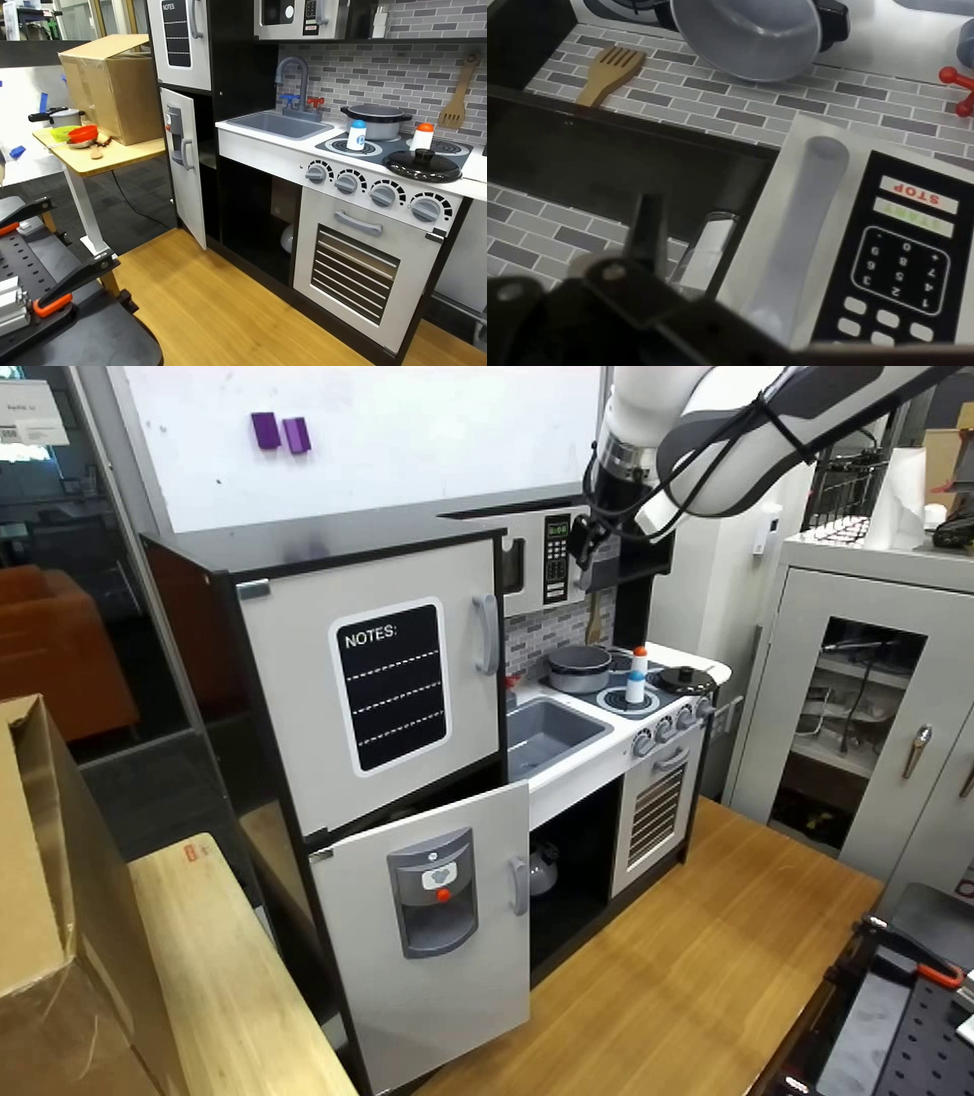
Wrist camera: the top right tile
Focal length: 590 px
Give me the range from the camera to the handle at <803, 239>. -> About 26.2 cm.
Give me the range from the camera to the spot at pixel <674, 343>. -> About 9.1 cm.
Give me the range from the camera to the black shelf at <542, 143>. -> About 40.6 cm.
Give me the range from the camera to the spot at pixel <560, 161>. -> About 41.7 cm.
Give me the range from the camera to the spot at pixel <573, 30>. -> About 61.3 cm.
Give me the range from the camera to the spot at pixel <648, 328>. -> About 9.6 cm.
